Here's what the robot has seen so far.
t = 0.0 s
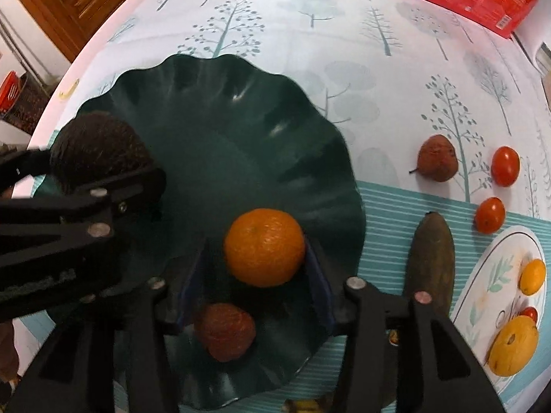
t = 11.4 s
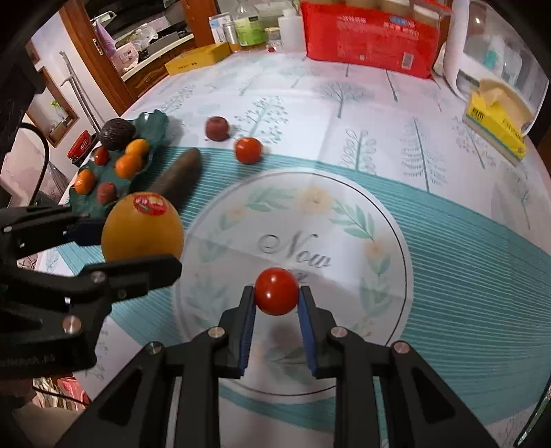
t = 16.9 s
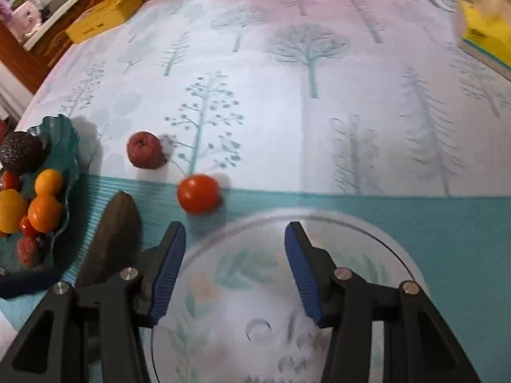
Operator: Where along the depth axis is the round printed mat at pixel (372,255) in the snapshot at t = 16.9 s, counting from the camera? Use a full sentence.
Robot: In camera coordinates, the round printed mat at pixel (372,255) in the snapshot at t = 16.9 s has a depth of 0.128 m.
